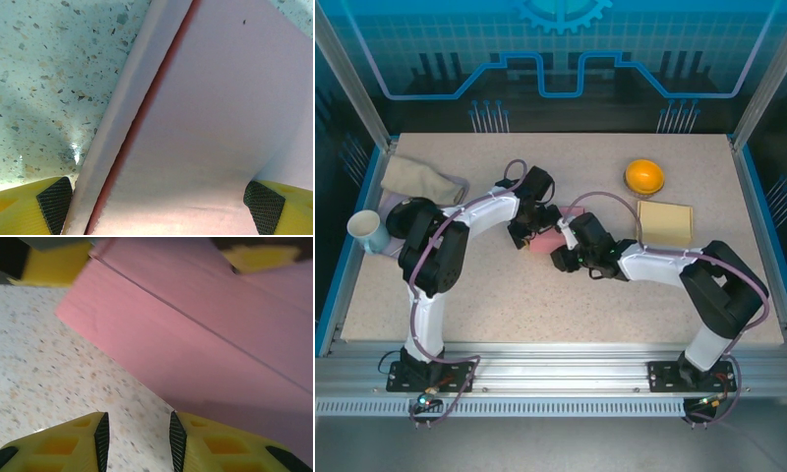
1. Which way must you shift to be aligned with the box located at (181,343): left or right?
From what I can see, right.
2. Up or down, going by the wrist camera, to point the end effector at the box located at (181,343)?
Go up.
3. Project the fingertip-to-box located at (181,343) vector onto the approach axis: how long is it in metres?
It's 0.029 metres.
